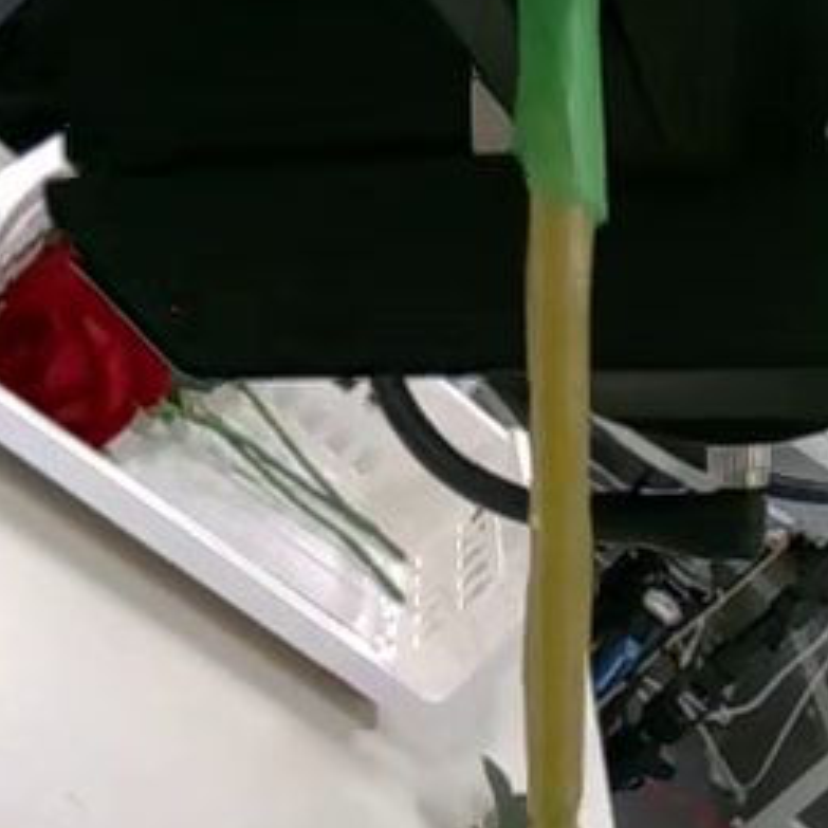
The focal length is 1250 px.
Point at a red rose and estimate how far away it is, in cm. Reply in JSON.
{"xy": [49, 337], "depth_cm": 63.6}
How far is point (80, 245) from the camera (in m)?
0.115
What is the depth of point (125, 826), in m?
0.513
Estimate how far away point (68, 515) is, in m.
0.645
